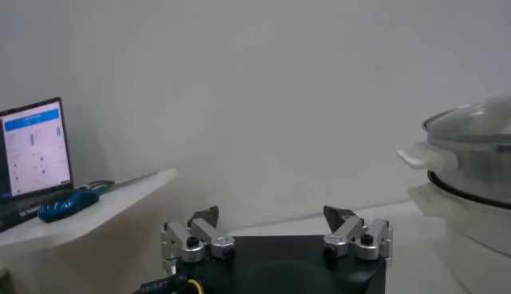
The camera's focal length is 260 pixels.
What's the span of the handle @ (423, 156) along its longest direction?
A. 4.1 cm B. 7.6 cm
B.

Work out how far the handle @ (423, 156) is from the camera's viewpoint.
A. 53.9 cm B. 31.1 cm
B.

